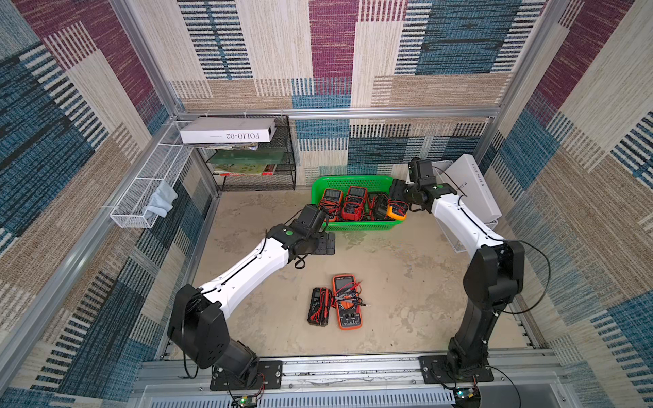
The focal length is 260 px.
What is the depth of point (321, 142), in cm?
108.8
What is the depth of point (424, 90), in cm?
92.0
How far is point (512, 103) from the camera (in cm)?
92.5
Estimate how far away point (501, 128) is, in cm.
99.3
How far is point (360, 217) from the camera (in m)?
1.031
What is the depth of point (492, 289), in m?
0.514
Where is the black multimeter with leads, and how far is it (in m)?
(321, 298), 0.855 m
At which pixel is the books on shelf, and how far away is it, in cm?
(224, 162), 94.2 cm
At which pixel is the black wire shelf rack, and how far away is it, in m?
(271, 166), 1.061 m
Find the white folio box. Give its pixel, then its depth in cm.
(264, 128), 80.9 cm
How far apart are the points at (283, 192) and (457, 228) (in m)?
0.822
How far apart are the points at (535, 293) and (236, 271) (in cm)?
93.4
